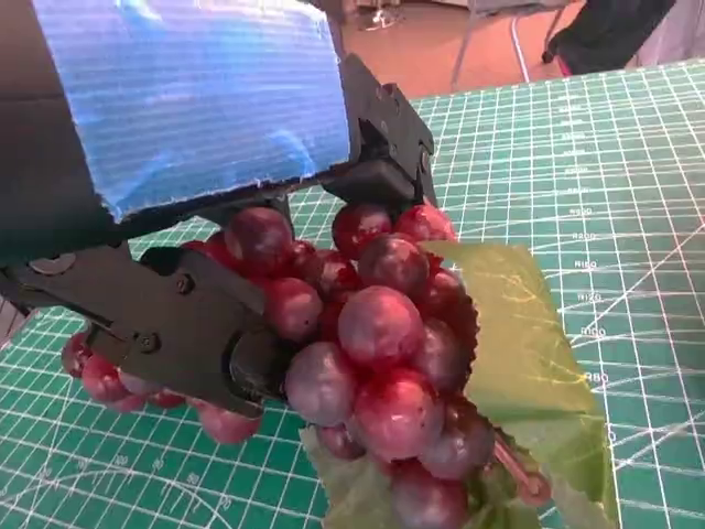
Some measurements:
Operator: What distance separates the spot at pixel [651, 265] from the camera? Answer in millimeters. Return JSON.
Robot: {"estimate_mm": 140}
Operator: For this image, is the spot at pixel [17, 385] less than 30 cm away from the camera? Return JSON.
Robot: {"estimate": true}
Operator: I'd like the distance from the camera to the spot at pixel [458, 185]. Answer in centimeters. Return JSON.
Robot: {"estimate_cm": 20.2}
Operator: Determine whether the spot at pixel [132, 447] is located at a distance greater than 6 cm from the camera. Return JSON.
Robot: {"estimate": true}
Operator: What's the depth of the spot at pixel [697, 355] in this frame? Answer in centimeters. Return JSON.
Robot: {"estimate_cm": 11.5}
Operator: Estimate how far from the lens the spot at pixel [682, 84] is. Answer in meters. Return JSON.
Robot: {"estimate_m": 0.217}
